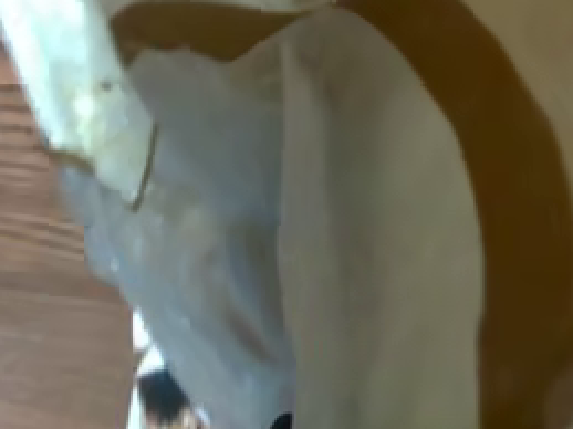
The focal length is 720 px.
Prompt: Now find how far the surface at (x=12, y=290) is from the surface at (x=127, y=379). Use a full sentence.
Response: Measured in 3D, the distance from the surface at (x=127, y=379) to the surface at (x=12, y=290) is 0.044 m.

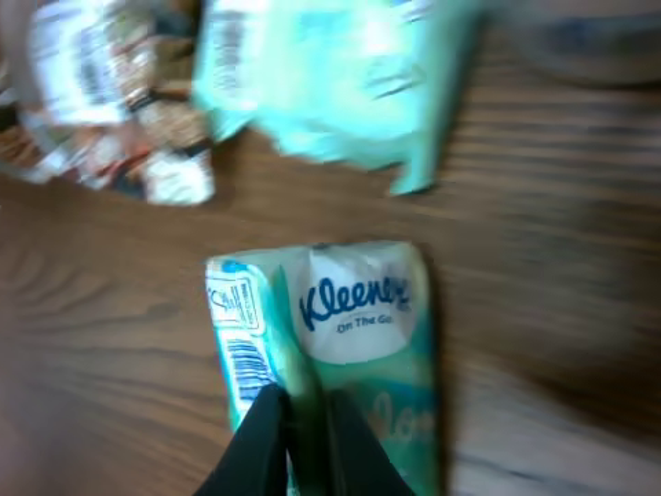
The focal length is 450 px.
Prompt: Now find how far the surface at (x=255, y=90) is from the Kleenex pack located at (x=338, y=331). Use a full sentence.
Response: Measured in 3D, the distance from the Kleenex pack located at (x=338, y=331) to the surface at (x=255, y=90) is 0.069 m.

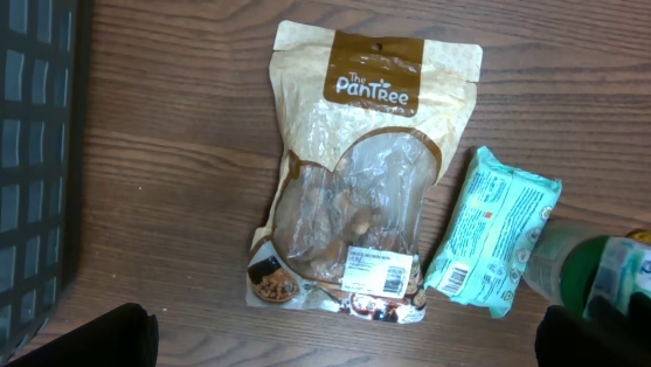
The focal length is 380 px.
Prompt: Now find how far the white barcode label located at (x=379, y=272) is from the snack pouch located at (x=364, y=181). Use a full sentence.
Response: Measured in 3D, the distance from the snack pouch located at (x=364, y=181) to the white barcode label located at (x=379, y=272) is 0.069 m.

